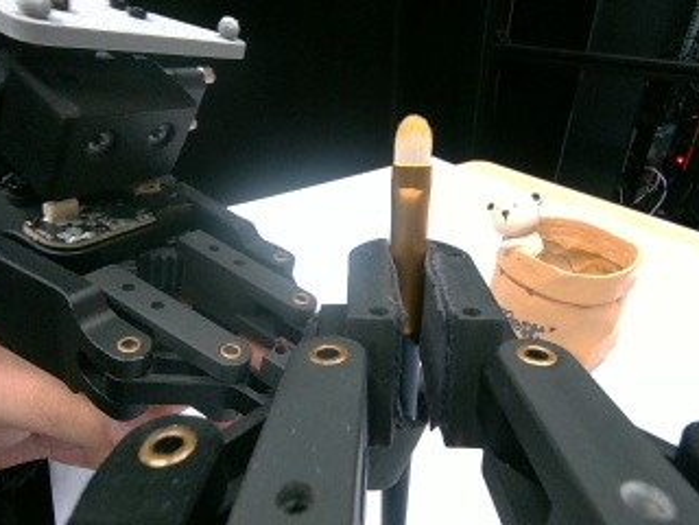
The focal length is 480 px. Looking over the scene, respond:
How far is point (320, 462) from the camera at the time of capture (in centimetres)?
4.9

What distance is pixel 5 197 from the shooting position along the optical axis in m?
0.13

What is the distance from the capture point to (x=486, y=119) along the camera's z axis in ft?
4.74

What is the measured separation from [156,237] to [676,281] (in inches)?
15.57

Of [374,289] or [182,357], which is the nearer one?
[374,289]

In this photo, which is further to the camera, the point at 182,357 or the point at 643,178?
the point at 643,178

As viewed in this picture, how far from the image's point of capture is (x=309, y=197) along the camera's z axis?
544 mm

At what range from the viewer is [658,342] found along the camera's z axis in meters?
0.31

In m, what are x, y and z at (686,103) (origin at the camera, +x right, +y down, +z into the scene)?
(1.235, -0.580, 1.686)

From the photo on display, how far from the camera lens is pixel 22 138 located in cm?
11.3

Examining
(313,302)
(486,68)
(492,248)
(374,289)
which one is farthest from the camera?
(486,68)

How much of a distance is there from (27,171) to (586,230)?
0.29 meters

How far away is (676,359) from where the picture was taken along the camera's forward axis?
0.29m

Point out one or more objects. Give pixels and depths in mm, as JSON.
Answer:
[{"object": "gold-handled brush", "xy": [411, 217], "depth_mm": 95}]

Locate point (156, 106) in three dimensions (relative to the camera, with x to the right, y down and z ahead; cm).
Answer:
(-5.0, -4.1, 12.4)

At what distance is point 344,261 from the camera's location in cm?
41.9

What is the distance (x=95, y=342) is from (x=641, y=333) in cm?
33.3

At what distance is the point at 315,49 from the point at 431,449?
92.5 cm
